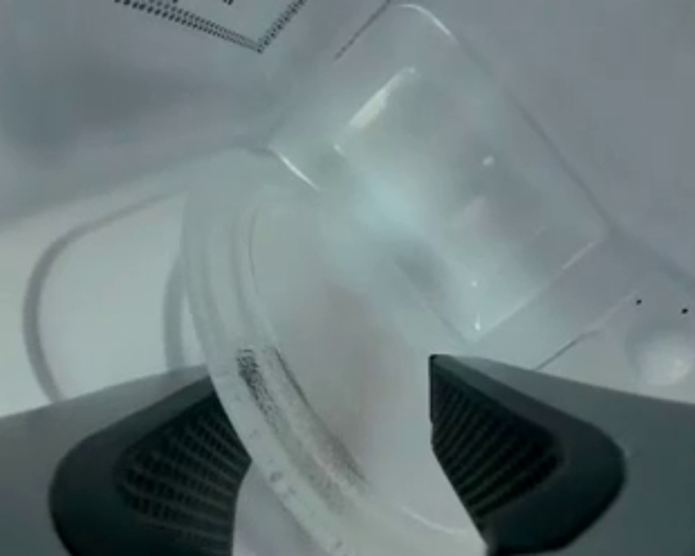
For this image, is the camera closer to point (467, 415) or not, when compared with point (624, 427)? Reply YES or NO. NO
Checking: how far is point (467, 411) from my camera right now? 8.3 cm
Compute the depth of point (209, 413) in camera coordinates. 7.7 cm
